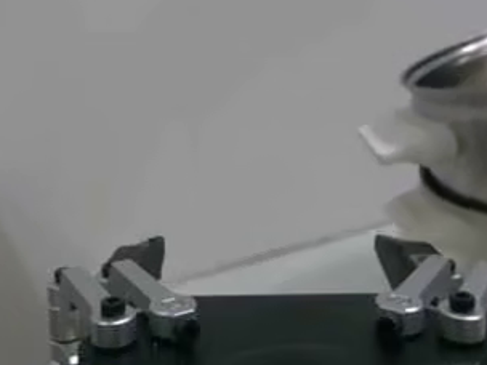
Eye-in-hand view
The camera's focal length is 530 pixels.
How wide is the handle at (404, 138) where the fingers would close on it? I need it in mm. Around 45 mm across.
